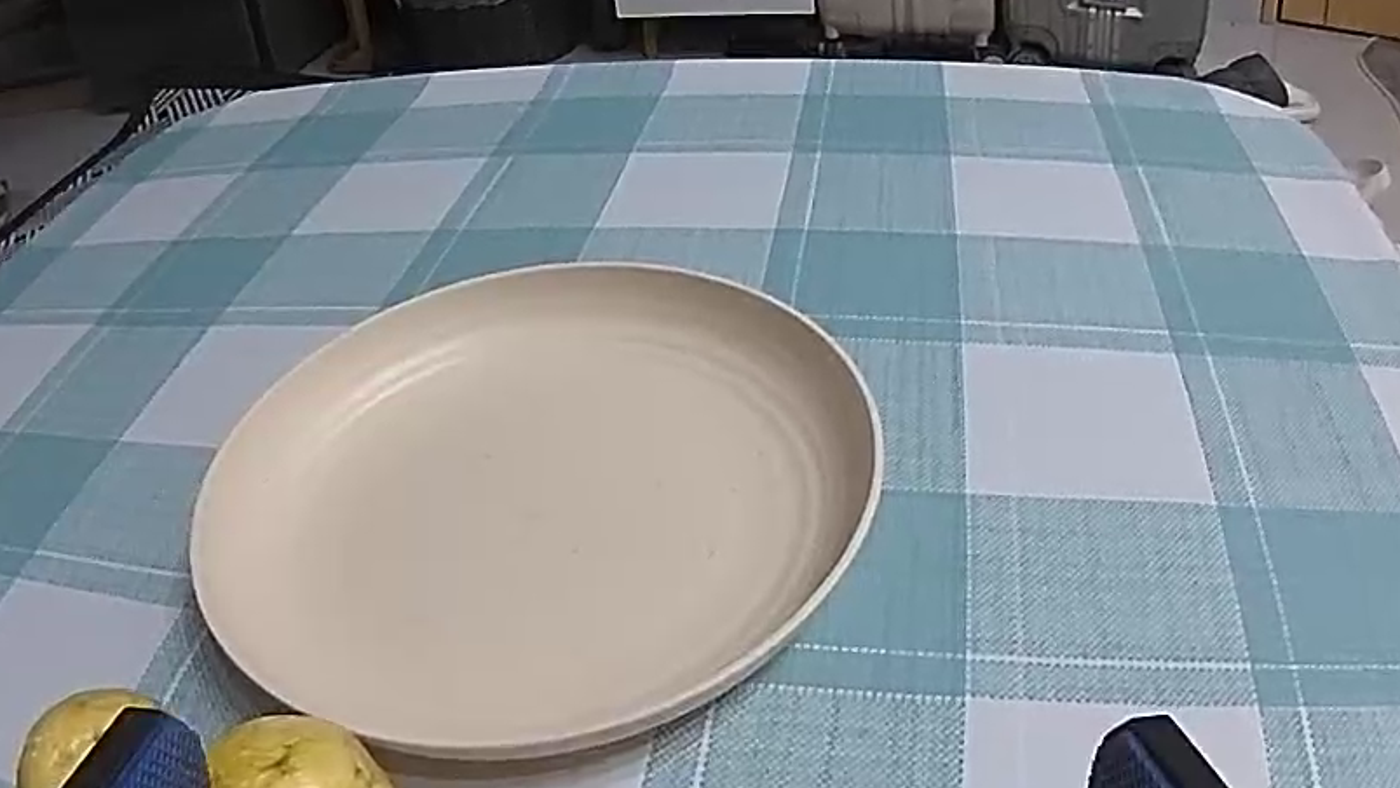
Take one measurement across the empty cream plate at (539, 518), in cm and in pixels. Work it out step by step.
Actual size: about 19.3 cm
Opposite edges: (196, 599), (881, 428)
Size in the image = sqrt((881 - 196)^2 + (599 - 428)^2) = 706 px
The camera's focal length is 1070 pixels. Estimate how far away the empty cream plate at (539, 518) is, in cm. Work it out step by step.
Depth = focal length * actual size / size in the image = 1070 * 19.3 / 706 = 29.3 cm
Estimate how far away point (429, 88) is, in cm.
60.6
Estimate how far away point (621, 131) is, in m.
0.524
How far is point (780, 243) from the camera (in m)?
0.420
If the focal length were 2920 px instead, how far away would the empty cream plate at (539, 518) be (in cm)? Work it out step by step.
Depth = focal length * actual size / size in the image = 2920 * 19.3 / 706 = 79.8 cm
